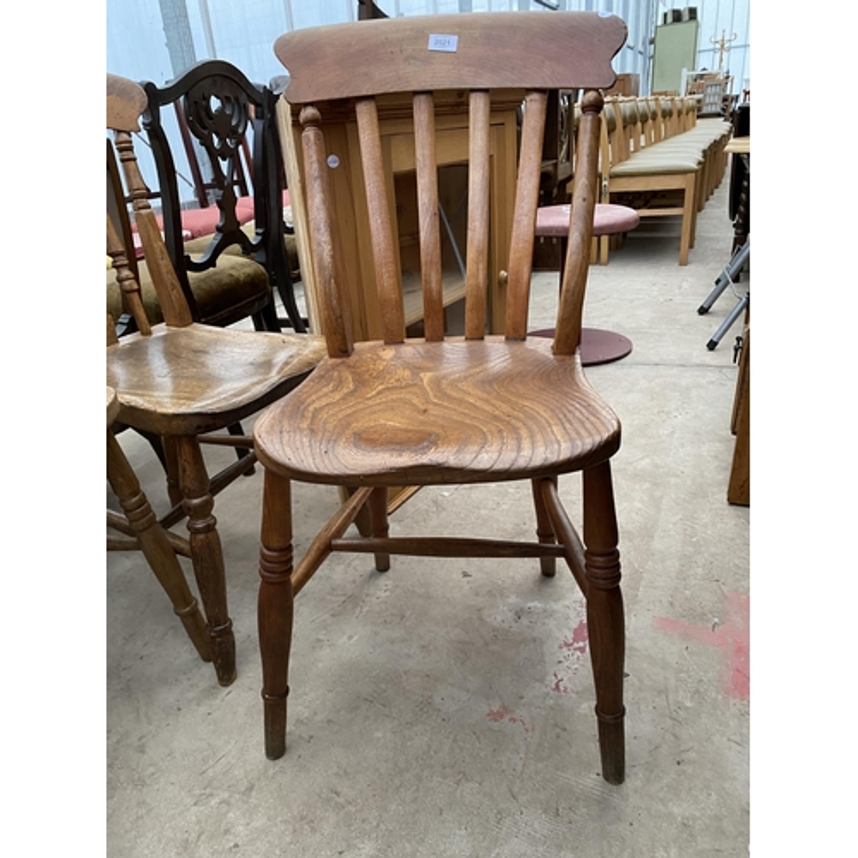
> Who's closer to the camera, the pink cushion at 601,220 or the elm seat chair at 435,373? Tell me briefly.
Looks like the elm seat chair.
> camera to the spot at 565,709 distance pls
I need it in metres. Tell me briefly.
Roughly 1.19 m.
> which of the spot at 392,608 and the chair seat at 438,416 does the camera see from farther away
Tell me briefly.
Looks like the spot at 392,608.
> Between the chair seat at 438,416 and the pink cushion at 601,220, what's the distance (metres)? Tell me briefly.
Roughly 1.62 m in a straight line.
> am i right that the chair foot at 604,616 is further from camera than the spot at 652,465
Yes or no?
no
